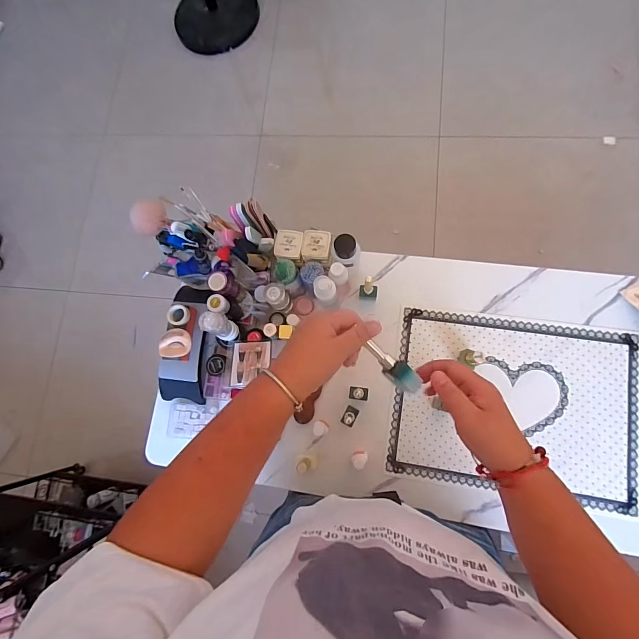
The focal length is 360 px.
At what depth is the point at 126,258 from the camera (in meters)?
1.57

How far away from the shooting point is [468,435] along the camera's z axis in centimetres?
37.6

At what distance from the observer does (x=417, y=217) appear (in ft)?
4.75

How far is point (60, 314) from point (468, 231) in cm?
177.6

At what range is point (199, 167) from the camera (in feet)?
5.41

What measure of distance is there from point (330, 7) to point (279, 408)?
8.584ft

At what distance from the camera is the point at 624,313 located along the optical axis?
1.989 ft

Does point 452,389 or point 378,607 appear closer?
point 378,607

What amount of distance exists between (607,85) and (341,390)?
1815 millimetres

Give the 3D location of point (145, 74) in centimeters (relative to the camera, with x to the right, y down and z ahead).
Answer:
(-84.8, -119.7, 174.2)

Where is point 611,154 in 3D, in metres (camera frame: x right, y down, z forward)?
(1.157, -0.655, 1.414)

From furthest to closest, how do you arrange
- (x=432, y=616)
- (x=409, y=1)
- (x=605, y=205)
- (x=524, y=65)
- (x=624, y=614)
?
(x=409, y=1) → (x=524, y=65) → (x=605, y=205) → (x=624, y=614) → (x=432, y=616)

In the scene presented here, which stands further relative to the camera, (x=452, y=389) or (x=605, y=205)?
(x=605, y=205)

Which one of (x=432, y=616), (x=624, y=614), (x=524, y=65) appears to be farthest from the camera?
(x=524, y=65)

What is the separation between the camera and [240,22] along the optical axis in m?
1.76

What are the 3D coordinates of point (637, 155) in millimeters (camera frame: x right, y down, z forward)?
(1227, -634, 1375)

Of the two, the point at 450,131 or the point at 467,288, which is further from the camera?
the point at 450,131

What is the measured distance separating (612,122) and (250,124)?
1.75 meters

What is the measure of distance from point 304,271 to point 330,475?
0.35 metres

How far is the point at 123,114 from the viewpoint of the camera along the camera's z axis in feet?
5.57

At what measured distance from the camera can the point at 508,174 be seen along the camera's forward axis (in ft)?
4.85

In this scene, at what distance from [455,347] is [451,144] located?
1225mm

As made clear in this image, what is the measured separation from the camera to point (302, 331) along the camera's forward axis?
0.40m
